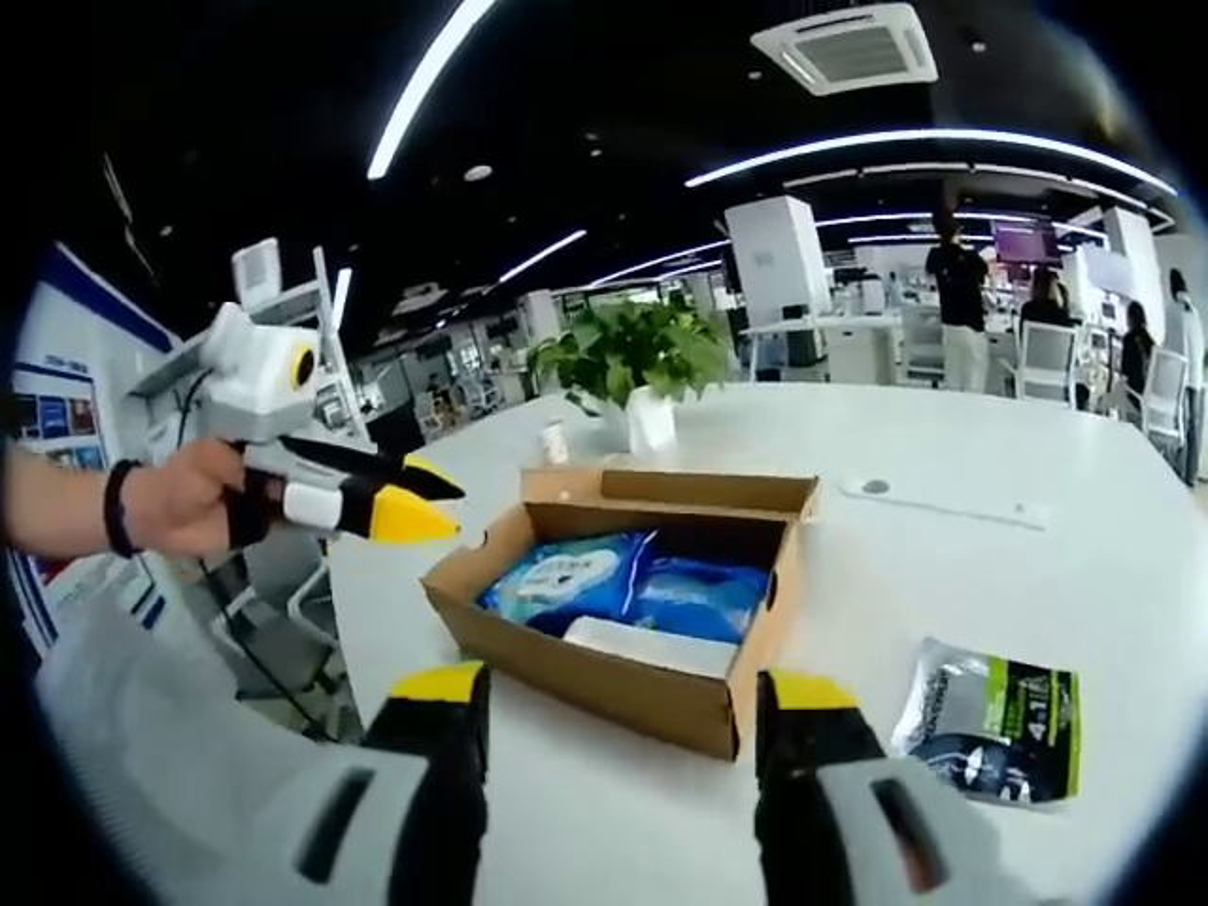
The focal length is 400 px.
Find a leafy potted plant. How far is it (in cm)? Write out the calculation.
Position in the image: (627, 357)
Endpoints: (579, 313), (681, 401)
Apparent size = √((681 − 579)² + (401 − 313)²) = 135 px
Physical size ≈ 24.0 cm
Depth = focal length × physical size / apparent size = 400 × 24.0 / 135 = 71.1 cm
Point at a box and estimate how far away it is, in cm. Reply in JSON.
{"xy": [714, 518], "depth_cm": 31.7}
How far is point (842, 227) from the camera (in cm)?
464.6
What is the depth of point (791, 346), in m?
4.125
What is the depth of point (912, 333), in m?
2.216
